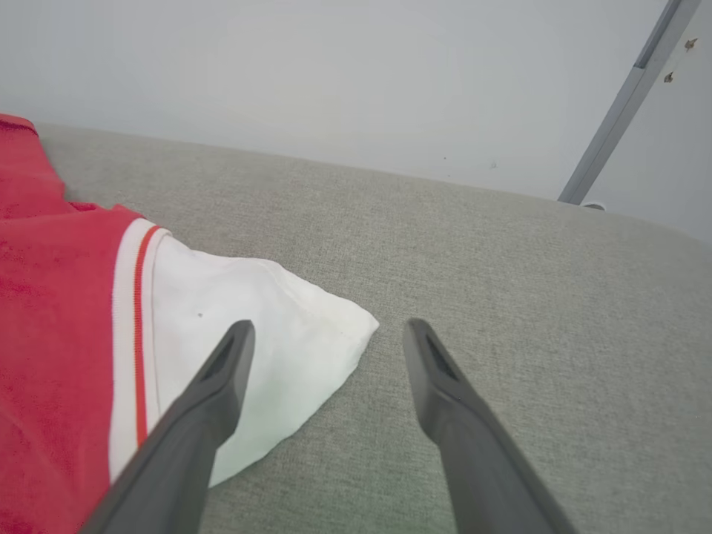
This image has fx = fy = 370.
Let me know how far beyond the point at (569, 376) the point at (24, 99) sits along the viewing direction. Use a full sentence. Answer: Measured from the camera, the point at (24, 99) sits behind the point at (569, 376) by 9.4 inches.
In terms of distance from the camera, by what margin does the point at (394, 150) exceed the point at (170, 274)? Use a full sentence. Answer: Relative to the point at (170, 274), the point at (394, 150) is further back by 12.1 inches.
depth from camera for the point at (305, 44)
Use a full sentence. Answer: In this image, the depth of the point at (305, 44) is roughly 15.7 inches.
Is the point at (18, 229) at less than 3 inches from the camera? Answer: no
